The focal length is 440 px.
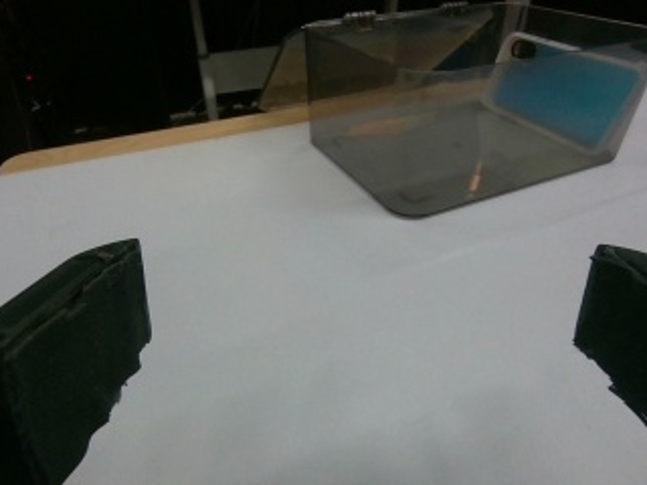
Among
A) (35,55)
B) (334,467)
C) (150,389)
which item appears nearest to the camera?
(334,467)

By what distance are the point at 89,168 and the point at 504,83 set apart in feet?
1.076

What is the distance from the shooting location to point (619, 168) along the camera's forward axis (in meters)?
0.357

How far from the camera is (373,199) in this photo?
0.324m

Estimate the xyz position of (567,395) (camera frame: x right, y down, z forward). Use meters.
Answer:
(0.106, 0.067, 0.191)

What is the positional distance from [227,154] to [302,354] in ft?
0.766

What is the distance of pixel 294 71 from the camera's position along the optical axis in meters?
0.412

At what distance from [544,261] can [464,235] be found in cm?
5.0

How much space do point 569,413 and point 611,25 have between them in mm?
324

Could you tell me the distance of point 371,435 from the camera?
0.178 metres

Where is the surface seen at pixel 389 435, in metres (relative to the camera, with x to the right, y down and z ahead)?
(0.027, 0.078, 0.178)

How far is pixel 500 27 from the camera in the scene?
0.440m

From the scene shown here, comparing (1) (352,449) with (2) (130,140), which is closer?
(1) (352,449)

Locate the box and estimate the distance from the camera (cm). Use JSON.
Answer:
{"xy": [417, 152], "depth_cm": 27.3}

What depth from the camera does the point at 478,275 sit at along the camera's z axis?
255 millimetres

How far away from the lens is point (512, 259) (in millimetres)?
267

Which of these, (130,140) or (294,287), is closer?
(294,287)

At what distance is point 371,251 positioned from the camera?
0.275 metres
